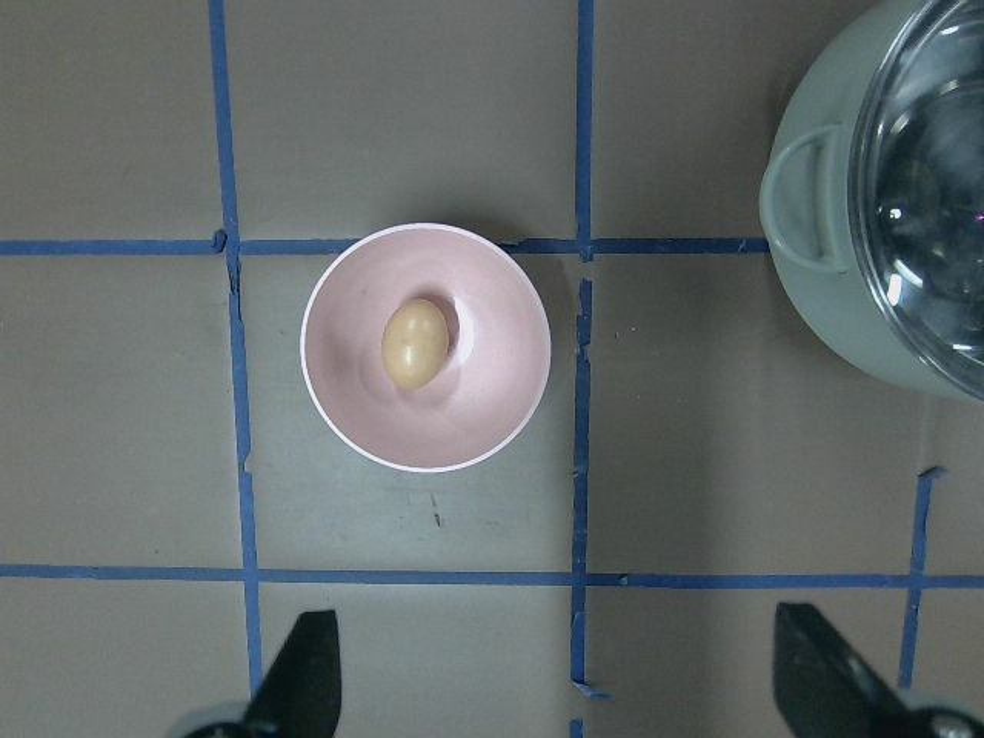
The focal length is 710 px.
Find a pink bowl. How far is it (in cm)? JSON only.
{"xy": [442, 426], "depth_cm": 46.6}
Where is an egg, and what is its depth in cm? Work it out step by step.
Pixel: (415, 337)
Opposite edges: (415, 299), (415, 388)
Apparent size = 388 - 299 = 89 px
Real size ≈ 5.7 cm
Distance = focal length * real size / apparent size = 710 * 5.7 / 89 = 45.5 cm
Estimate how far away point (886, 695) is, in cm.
11.1
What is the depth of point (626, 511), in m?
0.503
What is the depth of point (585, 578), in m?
0.512
